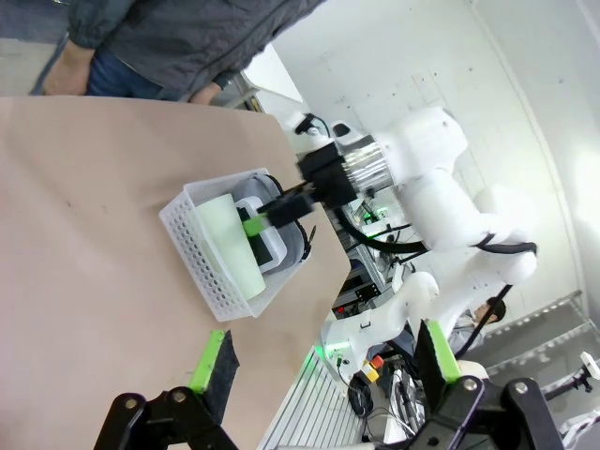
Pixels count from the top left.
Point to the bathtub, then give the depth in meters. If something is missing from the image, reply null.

null

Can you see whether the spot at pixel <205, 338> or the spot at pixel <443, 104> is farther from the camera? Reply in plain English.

The spot at pixel <443, 104> is the more distant one.

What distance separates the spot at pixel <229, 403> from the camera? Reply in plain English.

About 0.445 m from the camera.

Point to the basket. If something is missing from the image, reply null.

<201, 257>

